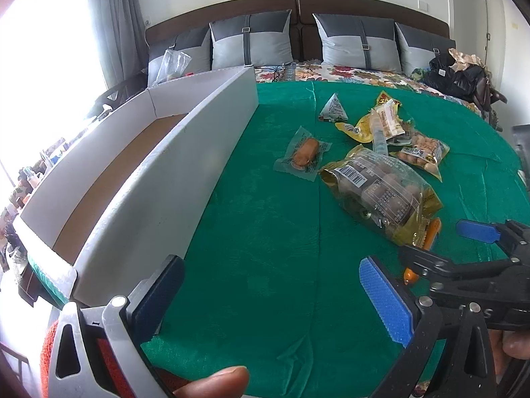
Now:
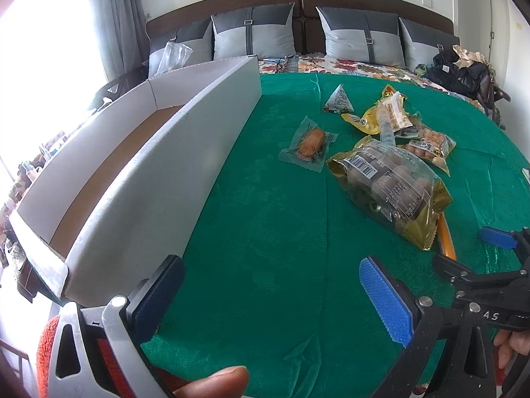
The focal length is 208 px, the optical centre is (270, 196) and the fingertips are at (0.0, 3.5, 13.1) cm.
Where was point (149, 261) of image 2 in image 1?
[150, 264]
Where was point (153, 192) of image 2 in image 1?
[155, 201]
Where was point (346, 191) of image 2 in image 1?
[338, 199]
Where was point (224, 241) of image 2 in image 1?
[221, 247]
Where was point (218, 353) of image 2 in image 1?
[215, 353]
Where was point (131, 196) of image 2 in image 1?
[134, 205]
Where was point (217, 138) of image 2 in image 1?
[215, 148]
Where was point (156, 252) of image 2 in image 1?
[156, 256]
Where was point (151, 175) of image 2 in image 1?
[153, 186]
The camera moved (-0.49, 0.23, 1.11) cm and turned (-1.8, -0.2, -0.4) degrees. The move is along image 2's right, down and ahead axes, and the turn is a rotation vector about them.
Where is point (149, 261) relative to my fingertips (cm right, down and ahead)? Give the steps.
In image 1: (150, 264)
Lens distortion: too large to triangulate
Estimated depth ≈ 13.6 cm
Right of the camera ≈ -9.4 cm
Down from the camera ≈ 5.0 cm
Offset = (right, down, depth) − fingertips = (-9.4, 5.0, 13.6) − (0.0, 3.5, 13.1) = (-9.4, 1.5, 0.5) cm
Between the fingers? no
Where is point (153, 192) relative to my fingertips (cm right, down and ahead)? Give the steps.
In image 1: (155, 201)
Lens distortion: too large to triangulate
Estimated depth ≈ 13.9 cm
Right of the camera ≈ -8.8 cm
Down from the camera ≈ -0.3 cm
Offset = (right, down, depth) − fingertips = (-8.8, -0.3, 13.9) − (0.0, 3.5, 13.1) = (-8.8, -3.8, 0.8) cm
Between the fingers? no
